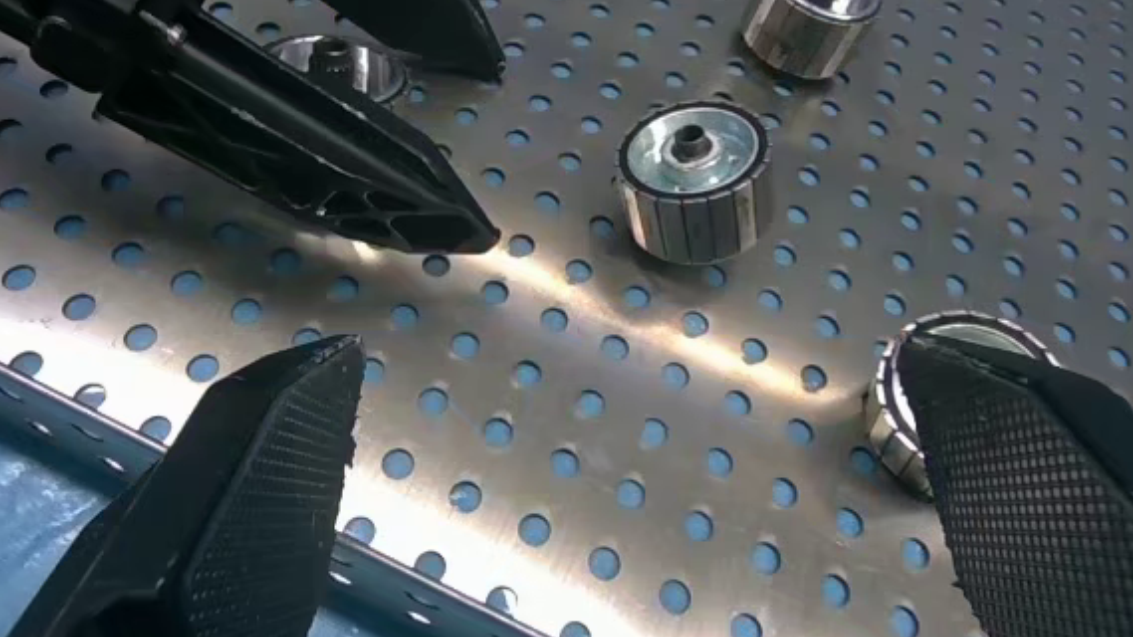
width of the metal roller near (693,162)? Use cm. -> 3.3 centimetres
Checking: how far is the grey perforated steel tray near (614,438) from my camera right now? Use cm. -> 17.5 centimetres
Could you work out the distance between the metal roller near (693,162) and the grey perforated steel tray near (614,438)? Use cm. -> 6.7 centimetres
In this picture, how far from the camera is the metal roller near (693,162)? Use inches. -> 7.3 inches
